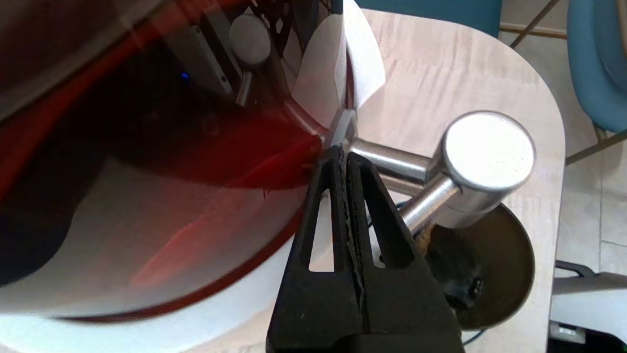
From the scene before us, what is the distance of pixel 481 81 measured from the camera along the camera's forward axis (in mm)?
413

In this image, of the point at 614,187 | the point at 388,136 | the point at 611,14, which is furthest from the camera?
the point at 614,187

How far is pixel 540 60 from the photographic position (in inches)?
48.49

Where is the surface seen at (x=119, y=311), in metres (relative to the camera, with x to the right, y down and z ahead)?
(-0.065, 0.045, 0.123)

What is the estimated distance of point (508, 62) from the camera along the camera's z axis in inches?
16.41

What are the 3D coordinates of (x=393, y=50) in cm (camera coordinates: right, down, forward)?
(9.6, -15.2, 44.8)

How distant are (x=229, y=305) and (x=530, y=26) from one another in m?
1.415

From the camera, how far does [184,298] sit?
125 millimetres

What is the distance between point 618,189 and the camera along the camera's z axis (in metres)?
1.080

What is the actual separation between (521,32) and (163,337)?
144.7cm

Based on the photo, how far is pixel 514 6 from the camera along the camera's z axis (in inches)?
47.58

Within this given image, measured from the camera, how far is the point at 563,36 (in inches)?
49.02

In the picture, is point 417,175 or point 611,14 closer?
point 417,175

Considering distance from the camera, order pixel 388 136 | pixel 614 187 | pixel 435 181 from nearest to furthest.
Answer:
pixel 435 181 < pixel 388 136 < pixel 614 187

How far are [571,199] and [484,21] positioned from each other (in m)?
0.615

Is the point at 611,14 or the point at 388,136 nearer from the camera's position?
the point at 388,136

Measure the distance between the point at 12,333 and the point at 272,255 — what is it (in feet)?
0.307

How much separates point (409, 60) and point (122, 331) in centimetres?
41.0

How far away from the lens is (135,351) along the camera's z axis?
118 millimetres

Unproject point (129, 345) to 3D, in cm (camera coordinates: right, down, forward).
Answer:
(-6.0, 5.5, 11.9)

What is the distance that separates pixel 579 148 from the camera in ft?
3.585

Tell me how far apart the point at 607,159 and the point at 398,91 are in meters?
1.045

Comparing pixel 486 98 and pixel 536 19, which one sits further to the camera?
pixel 536 19
